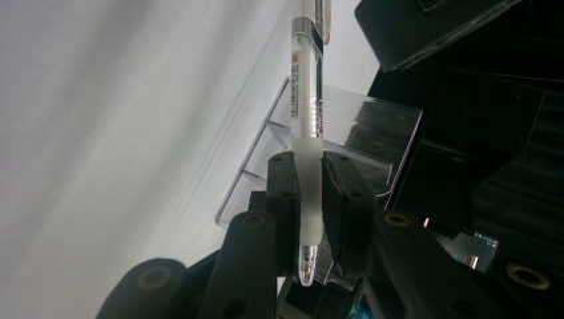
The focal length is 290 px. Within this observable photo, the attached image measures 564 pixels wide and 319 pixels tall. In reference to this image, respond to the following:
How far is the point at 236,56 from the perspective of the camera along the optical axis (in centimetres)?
16.4

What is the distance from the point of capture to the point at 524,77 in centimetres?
175.6

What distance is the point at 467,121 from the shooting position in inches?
69.80

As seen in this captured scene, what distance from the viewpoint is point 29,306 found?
0.111m

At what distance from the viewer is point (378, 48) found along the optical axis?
0.085 metres

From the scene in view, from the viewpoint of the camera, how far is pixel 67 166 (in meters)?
0.104

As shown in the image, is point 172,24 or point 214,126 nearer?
point 172,24

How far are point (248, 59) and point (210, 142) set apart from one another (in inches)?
2.17

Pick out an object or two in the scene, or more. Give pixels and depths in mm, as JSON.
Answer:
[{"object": "pen", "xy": [309, 112], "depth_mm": 86}]

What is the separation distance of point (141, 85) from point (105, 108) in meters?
0.017

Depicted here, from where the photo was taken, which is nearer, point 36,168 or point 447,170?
point 36,168

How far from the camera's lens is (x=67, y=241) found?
0.114 metres

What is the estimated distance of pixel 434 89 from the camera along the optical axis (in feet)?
5.813

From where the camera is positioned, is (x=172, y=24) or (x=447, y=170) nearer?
(x=172, y=24)

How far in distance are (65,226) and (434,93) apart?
1.984 meters

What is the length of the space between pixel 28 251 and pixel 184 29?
0.345 ft

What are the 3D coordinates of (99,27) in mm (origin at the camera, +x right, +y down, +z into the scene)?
(-62, -45, 97)

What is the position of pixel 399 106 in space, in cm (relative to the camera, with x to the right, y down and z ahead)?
(7.8, -3.4, 19.0)
